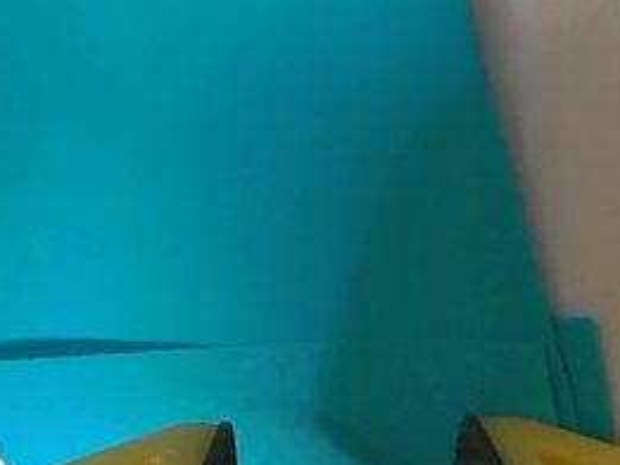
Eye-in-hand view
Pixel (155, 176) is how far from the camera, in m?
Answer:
0.110 m
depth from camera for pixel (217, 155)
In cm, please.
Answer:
10.4 cm
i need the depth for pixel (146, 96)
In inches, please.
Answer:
4.3 in
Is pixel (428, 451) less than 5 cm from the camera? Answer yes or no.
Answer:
no
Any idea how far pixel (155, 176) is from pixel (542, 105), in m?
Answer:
0.047 m
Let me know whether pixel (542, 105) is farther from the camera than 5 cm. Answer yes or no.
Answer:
yes
